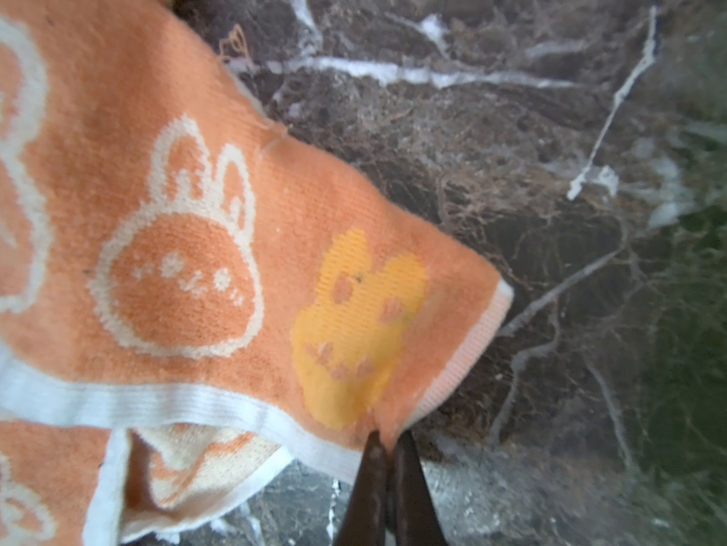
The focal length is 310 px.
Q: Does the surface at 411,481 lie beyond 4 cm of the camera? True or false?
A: true
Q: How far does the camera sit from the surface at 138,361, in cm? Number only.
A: 10.5
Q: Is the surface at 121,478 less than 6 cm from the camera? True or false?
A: false
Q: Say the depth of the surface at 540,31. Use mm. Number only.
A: 90
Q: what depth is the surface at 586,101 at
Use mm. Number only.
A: 89
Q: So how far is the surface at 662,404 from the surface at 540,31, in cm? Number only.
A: 11.6
